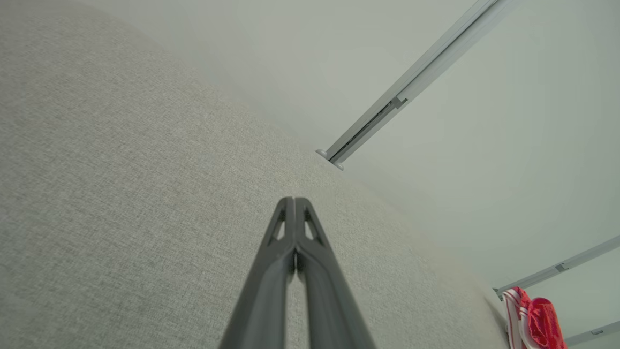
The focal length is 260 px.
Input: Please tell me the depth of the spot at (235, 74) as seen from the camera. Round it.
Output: 72 cm.
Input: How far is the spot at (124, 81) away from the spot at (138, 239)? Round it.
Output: 19 cm.
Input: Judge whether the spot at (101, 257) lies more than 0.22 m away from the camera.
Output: No.
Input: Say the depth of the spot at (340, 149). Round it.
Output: 84 cm.
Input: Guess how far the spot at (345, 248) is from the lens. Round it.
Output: 32 cm.
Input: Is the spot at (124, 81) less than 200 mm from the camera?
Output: No.
